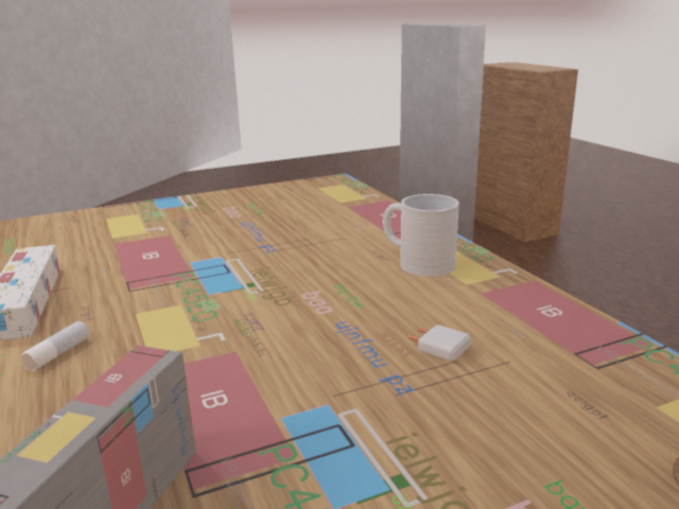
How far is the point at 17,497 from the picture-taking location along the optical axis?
1.084 feet

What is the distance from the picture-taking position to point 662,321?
261.3cm

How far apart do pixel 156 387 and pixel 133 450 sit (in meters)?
0.044

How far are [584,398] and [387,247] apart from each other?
40.6 centimetres

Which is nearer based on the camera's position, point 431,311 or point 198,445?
point 198,445

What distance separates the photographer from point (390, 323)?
0.693m

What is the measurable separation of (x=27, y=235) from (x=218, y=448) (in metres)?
0.656

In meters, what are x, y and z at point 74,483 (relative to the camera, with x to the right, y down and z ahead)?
(-0.156, 0.134, 0.365)

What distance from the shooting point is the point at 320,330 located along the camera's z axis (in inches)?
26.91

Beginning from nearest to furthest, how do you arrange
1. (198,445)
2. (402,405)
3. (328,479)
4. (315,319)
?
(328,479) < (198,445) < (402,405) < (315,319)

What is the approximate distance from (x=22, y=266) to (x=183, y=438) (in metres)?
0.423

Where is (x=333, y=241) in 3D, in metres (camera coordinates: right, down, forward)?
(-0.009, -0.020, 0.937)

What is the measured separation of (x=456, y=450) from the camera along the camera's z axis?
49.7 cm

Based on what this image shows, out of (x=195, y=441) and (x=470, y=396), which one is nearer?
(x=195, y=441)

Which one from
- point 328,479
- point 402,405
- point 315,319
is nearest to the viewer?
point 328,479

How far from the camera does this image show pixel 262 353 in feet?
2.102

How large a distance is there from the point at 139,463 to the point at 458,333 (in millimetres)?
341

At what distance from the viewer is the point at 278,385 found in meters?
0.587

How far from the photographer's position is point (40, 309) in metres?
0.734

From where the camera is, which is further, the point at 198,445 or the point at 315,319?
the point at 315,319

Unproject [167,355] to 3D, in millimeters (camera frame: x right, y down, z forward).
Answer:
(-128, 75, 461)

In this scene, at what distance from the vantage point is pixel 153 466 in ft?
1.454

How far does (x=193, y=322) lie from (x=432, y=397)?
0.293 meters
